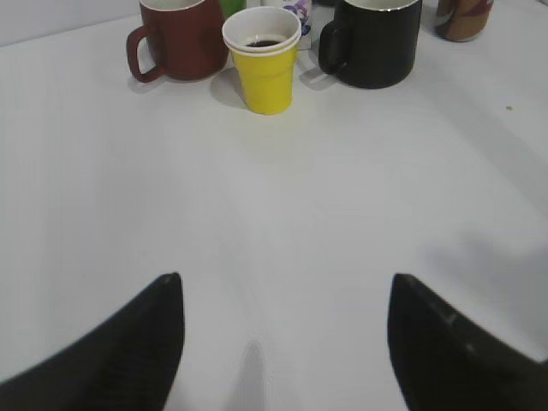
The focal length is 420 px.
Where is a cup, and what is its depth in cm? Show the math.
Position in the image: (368, 46)
Opposite edges: (319, 44), (415, 44)
Size in pixels = 415 − 319 = 96 px
Physical size ≈ 9.6 cm
Depth = focal length × physical size ÷ size in pixels = 420 × 9.6 ÷ 96 = 42.0 cm
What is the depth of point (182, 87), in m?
0.466
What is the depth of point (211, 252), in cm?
32.7
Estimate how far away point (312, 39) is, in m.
0.510
